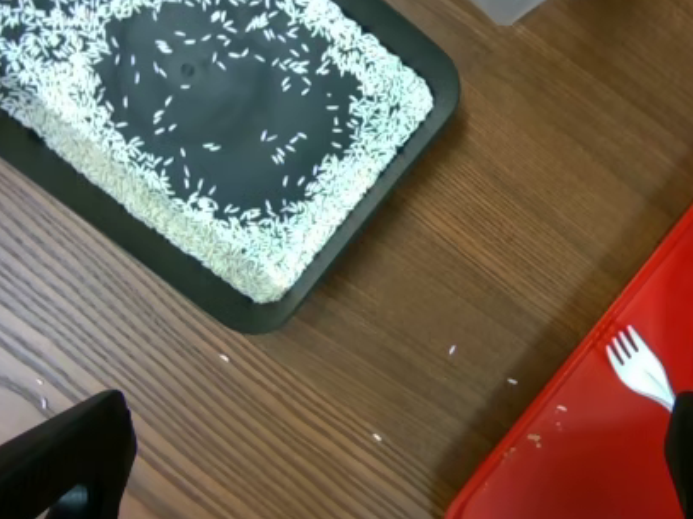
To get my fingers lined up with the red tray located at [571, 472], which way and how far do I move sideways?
right by 0.108 m
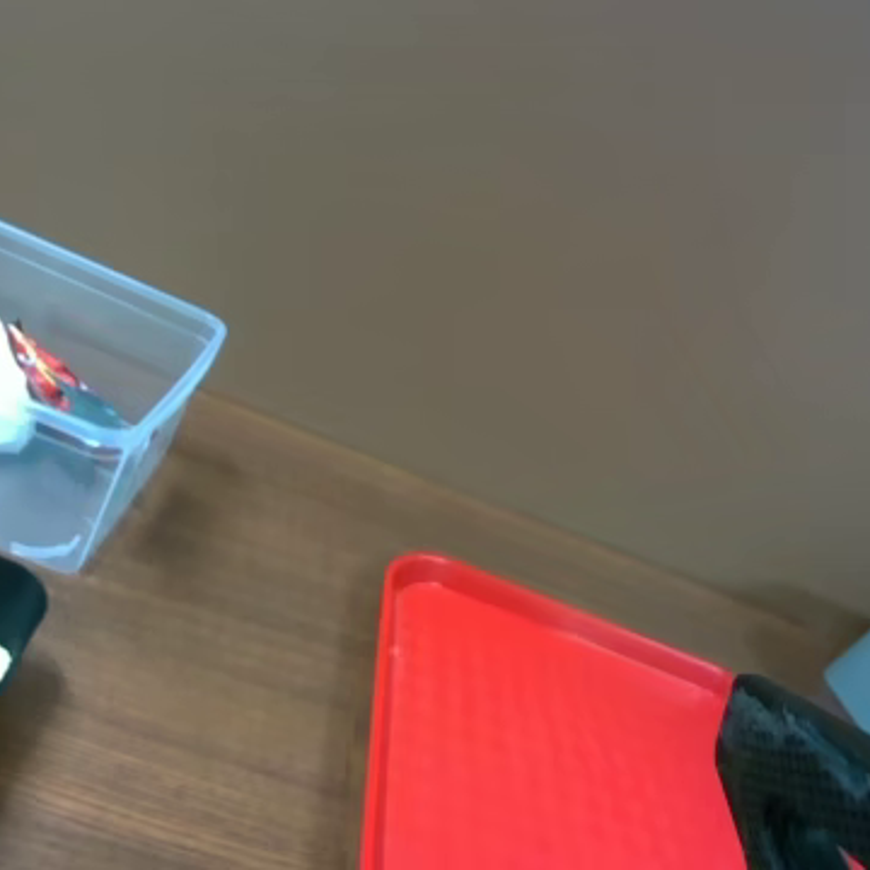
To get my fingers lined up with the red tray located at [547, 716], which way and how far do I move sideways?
right by 0.118 m
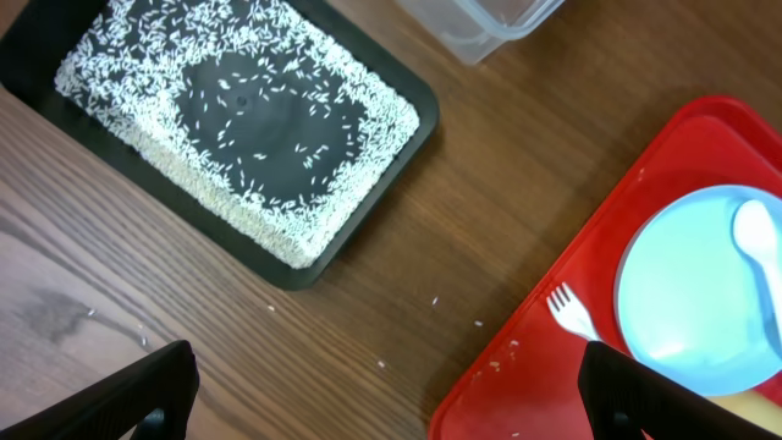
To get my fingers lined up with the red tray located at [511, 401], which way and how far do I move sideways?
right by 0.108 m
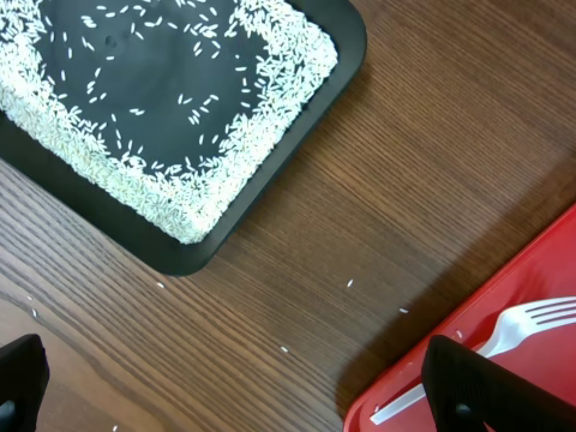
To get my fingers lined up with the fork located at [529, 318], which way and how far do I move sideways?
right by 0.201 m
